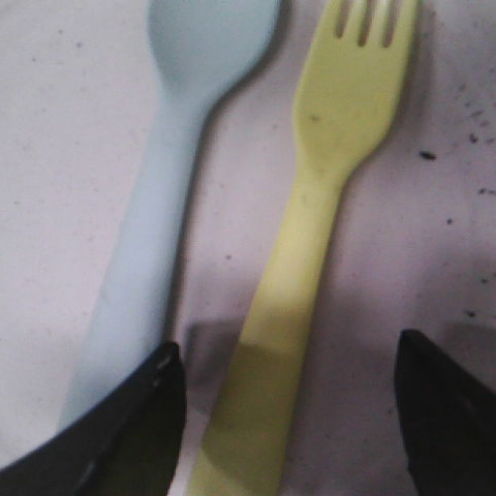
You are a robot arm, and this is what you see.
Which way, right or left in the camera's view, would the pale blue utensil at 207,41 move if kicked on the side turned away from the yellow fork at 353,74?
Right
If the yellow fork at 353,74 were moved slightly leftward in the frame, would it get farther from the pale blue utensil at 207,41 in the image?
No
